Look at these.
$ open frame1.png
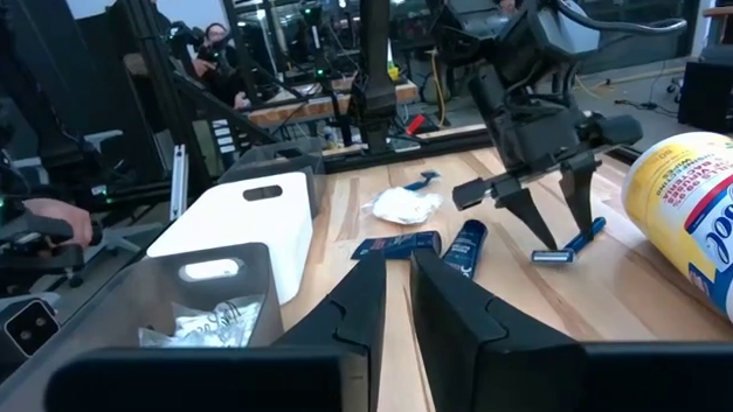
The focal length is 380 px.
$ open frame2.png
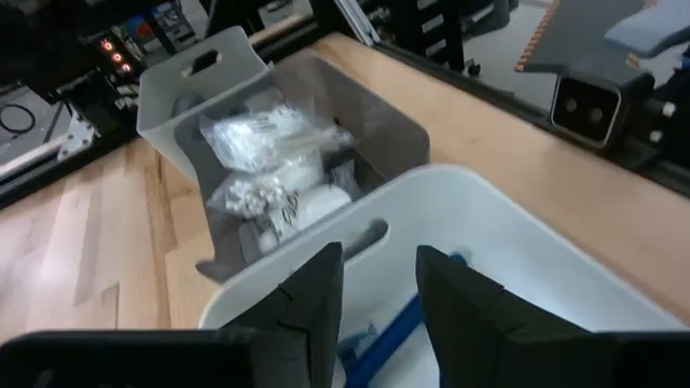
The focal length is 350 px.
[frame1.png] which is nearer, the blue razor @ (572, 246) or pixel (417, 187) blue razor @ (572, 246)
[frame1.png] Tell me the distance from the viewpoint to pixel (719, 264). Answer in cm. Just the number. 24.8
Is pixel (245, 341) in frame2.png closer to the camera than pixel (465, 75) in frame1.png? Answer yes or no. yes
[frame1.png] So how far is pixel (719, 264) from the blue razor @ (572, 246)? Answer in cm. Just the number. 14.0
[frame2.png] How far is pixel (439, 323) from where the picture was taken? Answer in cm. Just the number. 8.6
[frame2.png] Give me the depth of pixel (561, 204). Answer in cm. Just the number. 22.7
